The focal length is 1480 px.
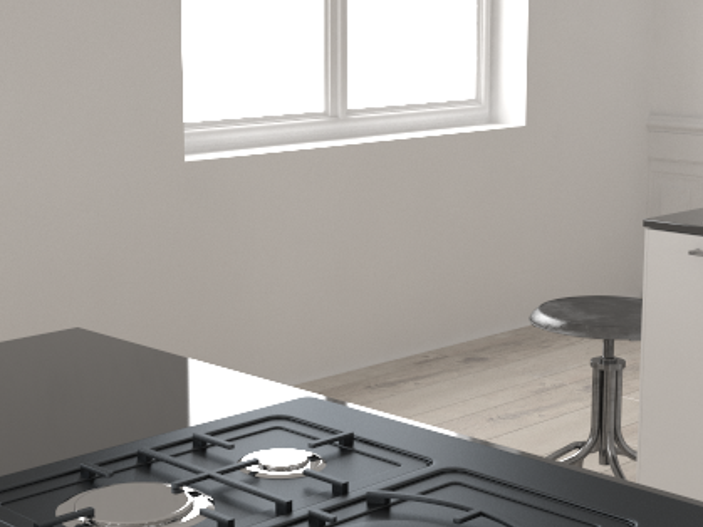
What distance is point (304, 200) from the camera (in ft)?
17.0

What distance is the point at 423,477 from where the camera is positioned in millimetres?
1505

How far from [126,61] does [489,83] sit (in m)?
1.96

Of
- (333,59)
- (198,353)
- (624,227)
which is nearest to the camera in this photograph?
(198,353)

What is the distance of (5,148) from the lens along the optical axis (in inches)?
169

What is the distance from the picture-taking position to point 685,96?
6.47m

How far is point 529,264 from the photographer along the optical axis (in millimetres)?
6116

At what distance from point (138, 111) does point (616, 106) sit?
8.36ft

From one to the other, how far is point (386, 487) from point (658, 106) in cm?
535

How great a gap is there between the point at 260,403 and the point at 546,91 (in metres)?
4.44

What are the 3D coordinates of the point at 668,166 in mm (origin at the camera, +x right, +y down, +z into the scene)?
(1402, -427, 6561)

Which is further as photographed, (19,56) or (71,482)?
(19,56)

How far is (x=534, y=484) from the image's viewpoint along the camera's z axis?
1480mm

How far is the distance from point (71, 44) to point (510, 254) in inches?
89.6

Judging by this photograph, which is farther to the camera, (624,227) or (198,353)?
(624,227)

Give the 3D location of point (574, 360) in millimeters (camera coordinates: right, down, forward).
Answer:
(837, 362, 5563)

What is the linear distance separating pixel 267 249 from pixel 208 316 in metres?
0.33

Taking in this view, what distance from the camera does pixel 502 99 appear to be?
6.05m

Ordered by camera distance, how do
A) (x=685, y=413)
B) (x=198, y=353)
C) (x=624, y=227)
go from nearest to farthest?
(x=685, y=413)
(x=198, y=353)
(x=624, y=227)

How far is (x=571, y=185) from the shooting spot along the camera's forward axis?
625cm

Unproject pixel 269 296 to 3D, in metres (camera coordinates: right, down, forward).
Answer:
(-0.28, 0.11, 5.11)

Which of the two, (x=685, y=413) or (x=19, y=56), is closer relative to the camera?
(x=685, y=413)

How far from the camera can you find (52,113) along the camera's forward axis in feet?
14.4
